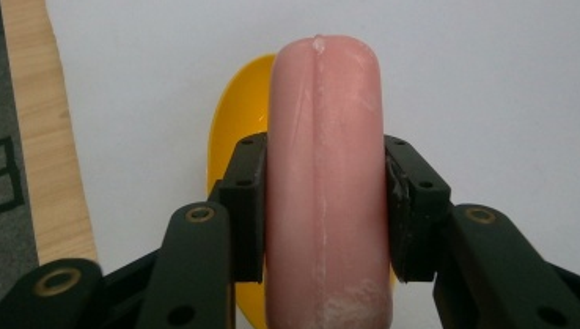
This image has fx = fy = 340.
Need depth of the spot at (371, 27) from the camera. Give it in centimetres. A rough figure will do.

Somewhere near 23 cm.

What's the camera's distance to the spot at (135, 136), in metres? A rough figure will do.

About 0.20 m from the camera.

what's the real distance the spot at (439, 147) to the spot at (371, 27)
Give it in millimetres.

They're about 91 mm apart.

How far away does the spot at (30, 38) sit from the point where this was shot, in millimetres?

Roughly 223 mm.

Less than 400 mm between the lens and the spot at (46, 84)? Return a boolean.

True

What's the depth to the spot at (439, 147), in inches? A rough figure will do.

Around 8 in.

